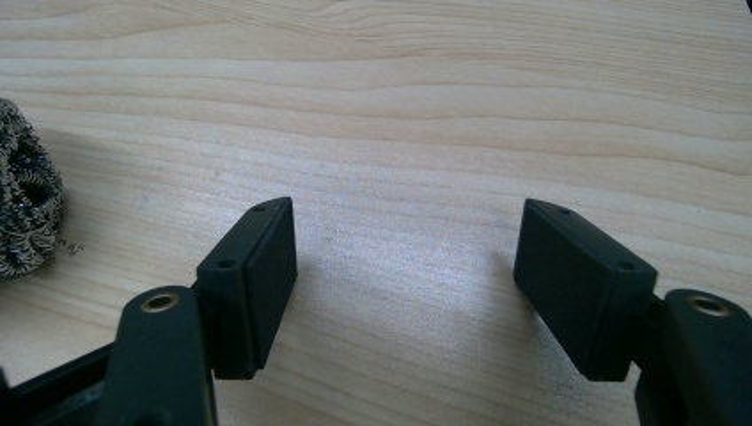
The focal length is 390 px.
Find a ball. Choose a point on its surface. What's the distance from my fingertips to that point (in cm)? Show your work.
Where the fingertips would meet: pixel (405, 235), depth ≈ 11.2 cm
Ball: pixel (27, 205), depth ≈ 9.6 cm
Ahead = object depth - fingertip depth = 9.6 - 11.2 = -1.6 cm
Right of the fingertips ≈ -9.7 cm
Down from the fingertips ≈ -0.8 cm
Distance = sqrt(ahead^2 + right^2 + down^2) = sqrt((-1.6)^2 + (-9.7)^2 + (-0.8)^2) = 9.9 cm
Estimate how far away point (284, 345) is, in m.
0.098
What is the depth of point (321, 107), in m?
0.137
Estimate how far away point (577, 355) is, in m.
0.071
